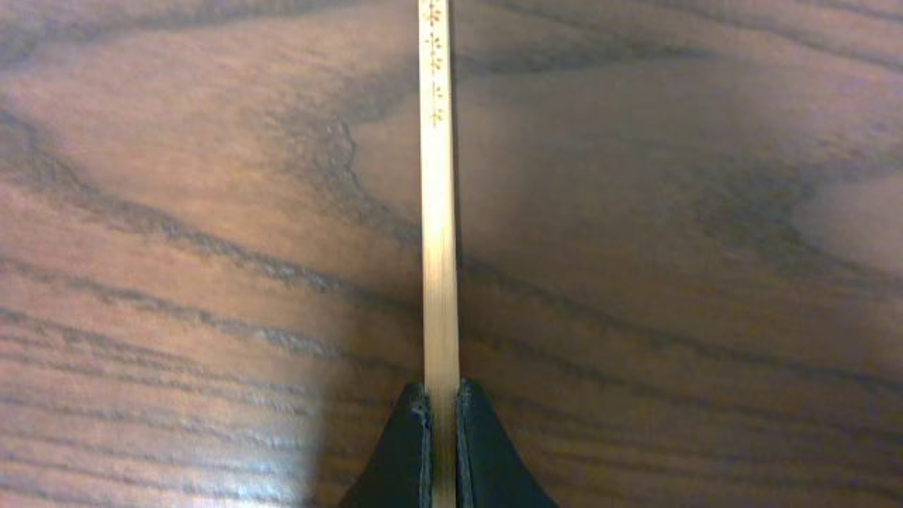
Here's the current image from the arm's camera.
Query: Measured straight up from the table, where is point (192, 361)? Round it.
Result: approx. 0 centimeters
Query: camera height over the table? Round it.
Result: approx. 10 centimeters
